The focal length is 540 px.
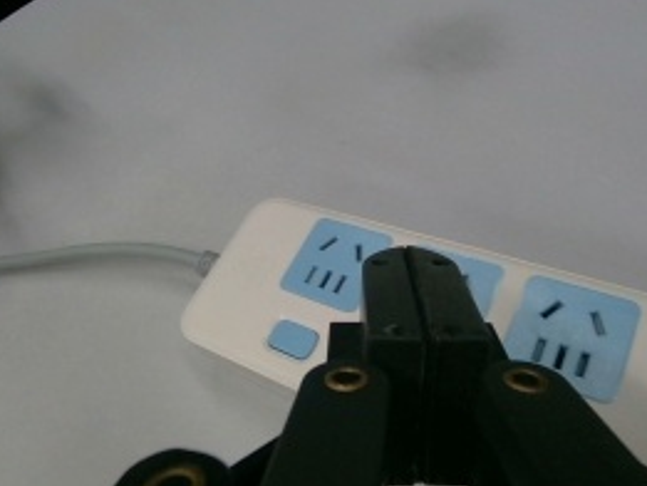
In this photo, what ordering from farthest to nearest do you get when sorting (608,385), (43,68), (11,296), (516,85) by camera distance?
1. (43,68)
2. (11,296)
3. (516,85)
4. (608,385)

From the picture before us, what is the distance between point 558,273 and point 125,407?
0.18 metres

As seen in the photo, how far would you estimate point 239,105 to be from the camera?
325 millimetres

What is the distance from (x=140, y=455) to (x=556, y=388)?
0.19 m

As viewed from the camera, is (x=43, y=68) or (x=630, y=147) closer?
(x=630, y=147)

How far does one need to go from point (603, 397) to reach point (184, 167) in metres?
0.24

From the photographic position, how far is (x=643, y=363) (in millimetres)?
148

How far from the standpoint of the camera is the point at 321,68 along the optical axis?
12.60 inches

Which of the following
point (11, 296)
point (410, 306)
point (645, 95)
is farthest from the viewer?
point (11, 296)

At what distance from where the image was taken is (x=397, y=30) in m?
0.32

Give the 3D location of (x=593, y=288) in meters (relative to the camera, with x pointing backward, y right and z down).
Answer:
(-0.164, 0.085, 0.014)

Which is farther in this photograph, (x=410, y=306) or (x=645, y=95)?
(x=645, y=95)

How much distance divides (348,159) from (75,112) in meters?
0.22

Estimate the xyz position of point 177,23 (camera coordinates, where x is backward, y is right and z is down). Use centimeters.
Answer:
(-40.9, -10.8, -16.4)

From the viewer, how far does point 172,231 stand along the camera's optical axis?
0.28 meters

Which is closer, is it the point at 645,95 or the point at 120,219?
the point at 645,95

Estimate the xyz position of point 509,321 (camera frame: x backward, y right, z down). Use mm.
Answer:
(-166, 59, 25)

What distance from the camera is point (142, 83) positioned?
37.5 cm

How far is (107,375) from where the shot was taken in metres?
0.24

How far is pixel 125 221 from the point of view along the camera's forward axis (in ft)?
0.98

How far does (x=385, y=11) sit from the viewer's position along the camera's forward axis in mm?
331

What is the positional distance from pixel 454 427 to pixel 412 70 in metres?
0.25
